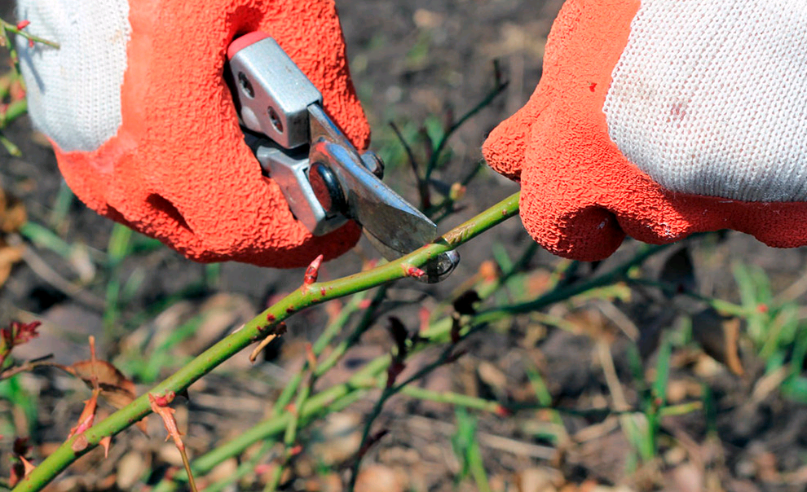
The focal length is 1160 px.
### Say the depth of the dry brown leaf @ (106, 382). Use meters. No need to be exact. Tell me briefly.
Looking through the camera, the dry brown leaf @ (106, 382) is about 0.41 meters away.

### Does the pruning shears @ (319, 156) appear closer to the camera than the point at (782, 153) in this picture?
no

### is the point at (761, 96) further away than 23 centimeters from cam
yes

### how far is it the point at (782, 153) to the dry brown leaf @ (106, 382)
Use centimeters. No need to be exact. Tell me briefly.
The Euclidean distance from the point at (782, 153) to the dry brown leaf @ (106, 382) measures 24 centimeters.

